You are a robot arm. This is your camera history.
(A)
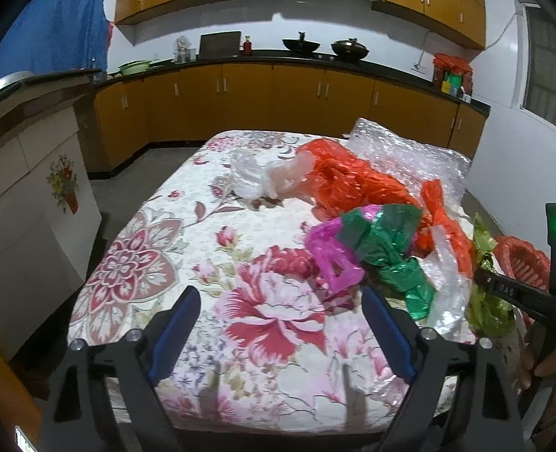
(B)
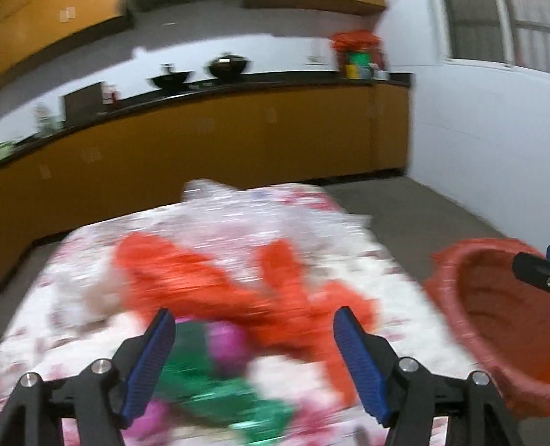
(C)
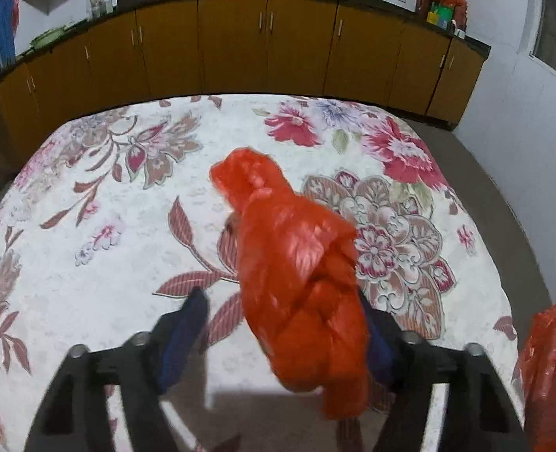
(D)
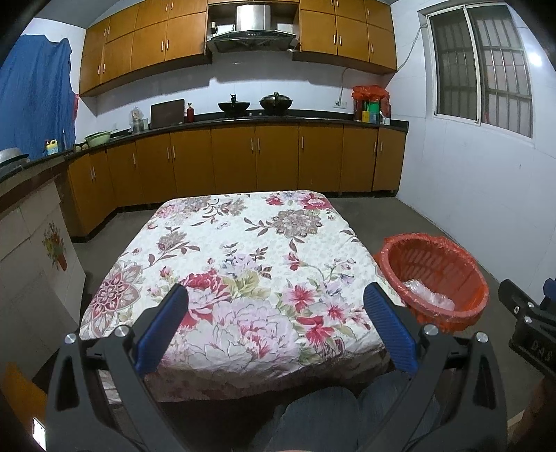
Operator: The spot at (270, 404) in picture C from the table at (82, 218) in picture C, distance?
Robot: 0.180 m
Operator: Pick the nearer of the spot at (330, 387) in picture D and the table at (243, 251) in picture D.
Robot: the spot at (330, 387) in picture D
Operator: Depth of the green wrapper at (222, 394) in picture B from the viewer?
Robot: 0.157 m
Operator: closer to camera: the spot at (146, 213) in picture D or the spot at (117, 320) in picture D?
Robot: the spot at (117, 320) in picture D
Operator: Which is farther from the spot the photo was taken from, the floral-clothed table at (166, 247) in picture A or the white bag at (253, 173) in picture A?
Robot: the white bag
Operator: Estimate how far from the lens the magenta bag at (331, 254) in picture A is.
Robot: 0.182 m
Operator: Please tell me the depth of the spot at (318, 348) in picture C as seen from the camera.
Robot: 0.066 m
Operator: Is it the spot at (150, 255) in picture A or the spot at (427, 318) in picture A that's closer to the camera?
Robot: the spot at (427, 318) in picture A
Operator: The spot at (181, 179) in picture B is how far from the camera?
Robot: 1.613 m
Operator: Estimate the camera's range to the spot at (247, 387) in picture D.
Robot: 0.243 m
